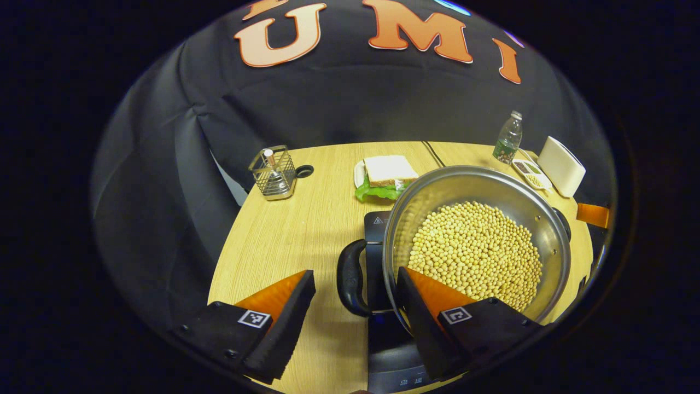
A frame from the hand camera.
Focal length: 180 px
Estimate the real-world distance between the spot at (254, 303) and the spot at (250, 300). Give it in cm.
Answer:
Roughly 0.5 cm.
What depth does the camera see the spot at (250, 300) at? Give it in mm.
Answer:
Roughly 80 mm.
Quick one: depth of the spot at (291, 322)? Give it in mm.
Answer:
Roughly 71 mm.
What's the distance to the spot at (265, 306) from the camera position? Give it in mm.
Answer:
Roughly 77 mm.
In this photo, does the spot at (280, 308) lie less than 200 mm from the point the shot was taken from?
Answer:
Yes.
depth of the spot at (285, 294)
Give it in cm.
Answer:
Roughly 9.7 cm.
